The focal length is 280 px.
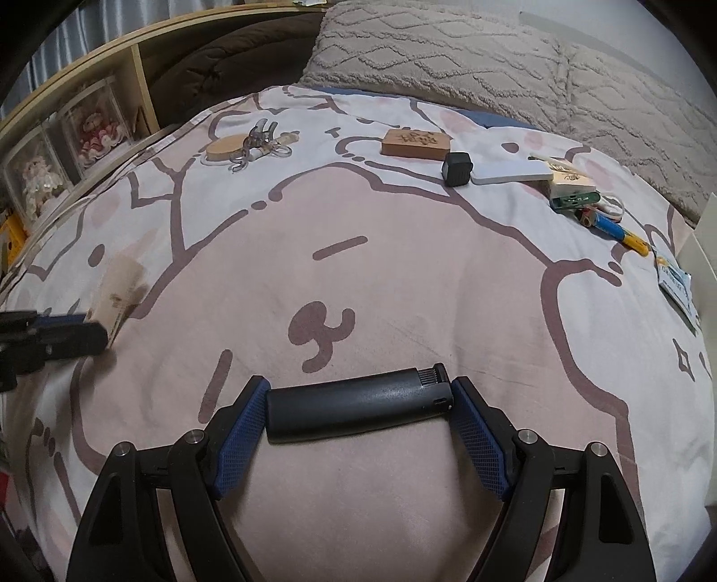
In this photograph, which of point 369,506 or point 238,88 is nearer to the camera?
point 369,506

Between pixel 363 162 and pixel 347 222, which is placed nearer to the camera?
pixel 347 222

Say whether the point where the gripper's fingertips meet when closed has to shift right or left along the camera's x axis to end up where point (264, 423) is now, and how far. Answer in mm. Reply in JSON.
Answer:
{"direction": "left", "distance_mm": 39}

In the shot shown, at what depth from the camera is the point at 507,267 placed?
0.475 ft

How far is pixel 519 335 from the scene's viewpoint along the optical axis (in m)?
0.117

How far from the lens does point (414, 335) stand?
12.2cm

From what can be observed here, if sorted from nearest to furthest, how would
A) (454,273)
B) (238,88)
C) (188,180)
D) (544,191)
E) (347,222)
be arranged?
1. (454,273)
2. (347,222)
3. (544,191)
4. (188,180)
5. (238,88)

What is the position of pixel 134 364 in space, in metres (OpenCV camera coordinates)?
(-0.122, 0.031, 0.110)

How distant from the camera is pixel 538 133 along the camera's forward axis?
27.1cm

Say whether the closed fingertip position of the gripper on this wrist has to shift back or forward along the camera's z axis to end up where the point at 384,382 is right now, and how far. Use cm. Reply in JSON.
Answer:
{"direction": "back", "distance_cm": 2.5}

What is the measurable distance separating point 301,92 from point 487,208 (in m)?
0.449

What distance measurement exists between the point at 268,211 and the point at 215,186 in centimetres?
9.0

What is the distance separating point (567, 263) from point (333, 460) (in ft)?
0.585

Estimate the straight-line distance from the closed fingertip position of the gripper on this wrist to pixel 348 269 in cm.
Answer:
6.1

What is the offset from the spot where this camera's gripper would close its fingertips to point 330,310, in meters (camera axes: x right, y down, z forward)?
(-0.015, -0.035, 0.002)

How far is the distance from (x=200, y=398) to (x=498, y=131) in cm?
44.7

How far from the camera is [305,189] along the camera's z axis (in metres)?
0.208

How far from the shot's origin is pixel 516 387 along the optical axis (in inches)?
3.99

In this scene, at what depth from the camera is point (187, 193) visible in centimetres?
21.5

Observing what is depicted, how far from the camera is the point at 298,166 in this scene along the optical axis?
241mm

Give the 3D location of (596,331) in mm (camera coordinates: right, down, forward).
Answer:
(130, 13, 112)

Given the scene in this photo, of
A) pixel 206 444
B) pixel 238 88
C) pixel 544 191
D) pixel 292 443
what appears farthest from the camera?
pixel 238 88

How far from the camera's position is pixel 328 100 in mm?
376

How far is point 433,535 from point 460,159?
25.6 cm

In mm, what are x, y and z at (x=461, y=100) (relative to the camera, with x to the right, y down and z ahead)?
(212, -440, 434)

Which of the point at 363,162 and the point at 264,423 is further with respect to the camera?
the point at 363,162

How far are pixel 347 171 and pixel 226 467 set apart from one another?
0.782 ft
